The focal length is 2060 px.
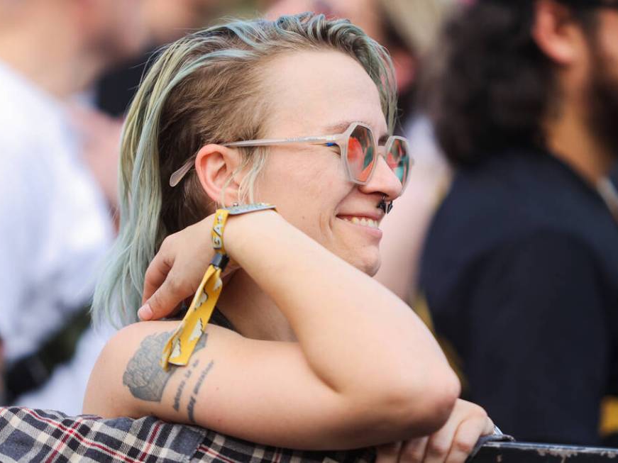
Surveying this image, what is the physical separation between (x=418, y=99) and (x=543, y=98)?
1692 millimetres

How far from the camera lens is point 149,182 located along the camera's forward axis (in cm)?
354

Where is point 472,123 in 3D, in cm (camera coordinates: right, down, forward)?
(53, -35, 662)

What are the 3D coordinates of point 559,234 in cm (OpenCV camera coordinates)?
(67, 1, 554)

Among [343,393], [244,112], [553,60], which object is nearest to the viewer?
[343,393]

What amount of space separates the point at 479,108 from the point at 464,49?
0.38 meters

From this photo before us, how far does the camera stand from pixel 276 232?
3.04m

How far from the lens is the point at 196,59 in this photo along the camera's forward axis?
11.5 ft

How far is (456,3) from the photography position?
26.1 feet

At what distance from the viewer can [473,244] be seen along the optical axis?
5772 millimetres

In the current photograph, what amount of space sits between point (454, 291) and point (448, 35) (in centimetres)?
171

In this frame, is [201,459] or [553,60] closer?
[201,459]

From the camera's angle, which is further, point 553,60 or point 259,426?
point 553,60

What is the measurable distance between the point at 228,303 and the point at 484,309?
2.11 metres

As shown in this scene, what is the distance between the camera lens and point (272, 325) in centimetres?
350

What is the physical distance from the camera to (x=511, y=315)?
17.7ft

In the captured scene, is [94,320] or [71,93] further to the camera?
[71,93]

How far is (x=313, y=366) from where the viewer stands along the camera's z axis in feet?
9.50

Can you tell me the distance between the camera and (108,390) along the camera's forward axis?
3267 mm

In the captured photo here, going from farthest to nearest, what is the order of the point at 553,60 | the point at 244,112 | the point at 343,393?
the point at 553,60, the point at 244,112, the point at 343,393

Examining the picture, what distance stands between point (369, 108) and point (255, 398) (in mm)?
734

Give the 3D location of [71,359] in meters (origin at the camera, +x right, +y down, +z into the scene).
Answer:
(-0.73, 0.39, 6.32)

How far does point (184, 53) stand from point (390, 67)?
1.83 ft
